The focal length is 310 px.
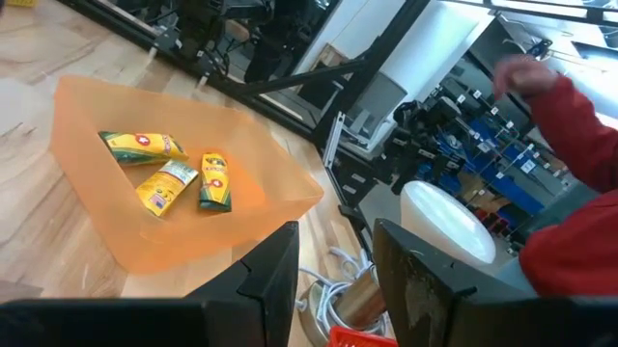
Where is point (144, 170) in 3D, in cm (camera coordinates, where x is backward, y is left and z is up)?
(-34.3, 18.4, 0.7)

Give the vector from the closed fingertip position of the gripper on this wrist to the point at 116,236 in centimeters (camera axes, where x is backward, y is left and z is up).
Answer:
(-13.0, 16.1, -2.7)

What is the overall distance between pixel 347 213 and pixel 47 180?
1.397ft

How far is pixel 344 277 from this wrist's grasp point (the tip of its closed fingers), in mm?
321

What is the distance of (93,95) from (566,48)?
17.266 feet

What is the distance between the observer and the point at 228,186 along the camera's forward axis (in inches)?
15.43

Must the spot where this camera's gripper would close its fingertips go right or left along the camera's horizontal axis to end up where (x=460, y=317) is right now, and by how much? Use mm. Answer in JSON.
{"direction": "right", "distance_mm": 17}

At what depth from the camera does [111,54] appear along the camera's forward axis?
522 millimetres

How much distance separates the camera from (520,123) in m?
4.301

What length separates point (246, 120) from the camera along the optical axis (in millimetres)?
467

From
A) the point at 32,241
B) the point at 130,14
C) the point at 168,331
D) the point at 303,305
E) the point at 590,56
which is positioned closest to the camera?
the point at 168,331

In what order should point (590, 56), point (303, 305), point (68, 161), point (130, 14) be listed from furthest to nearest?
point (590, 56), point (130, 14), point (303, 305), point (68, 161)

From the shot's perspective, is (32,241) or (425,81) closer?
(32,241)

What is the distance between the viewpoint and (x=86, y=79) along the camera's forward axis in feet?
0.906

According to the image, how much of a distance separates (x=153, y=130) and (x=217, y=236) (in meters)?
0.173

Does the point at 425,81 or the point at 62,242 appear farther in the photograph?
the point at 425,81

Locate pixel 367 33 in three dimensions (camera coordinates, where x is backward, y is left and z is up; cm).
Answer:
(-346.6, -62.6, 159.9)

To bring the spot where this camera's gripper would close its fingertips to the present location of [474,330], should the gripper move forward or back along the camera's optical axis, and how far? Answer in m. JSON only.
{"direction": "back", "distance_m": 0.057}

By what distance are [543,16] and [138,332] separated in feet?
12.519

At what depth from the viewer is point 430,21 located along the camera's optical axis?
3.772 meters

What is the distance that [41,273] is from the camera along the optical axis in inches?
8.09

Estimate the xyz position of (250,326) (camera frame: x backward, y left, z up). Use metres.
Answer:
(-0.047, 0.009, -0.023)

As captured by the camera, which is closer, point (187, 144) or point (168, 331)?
point (168, 331)

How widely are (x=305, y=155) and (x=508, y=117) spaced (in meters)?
4.675

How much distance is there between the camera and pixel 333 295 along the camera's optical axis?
12.56 inches

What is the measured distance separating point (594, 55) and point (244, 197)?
16.405 feet

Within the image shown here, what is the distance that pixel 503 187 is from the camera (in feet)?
14.286
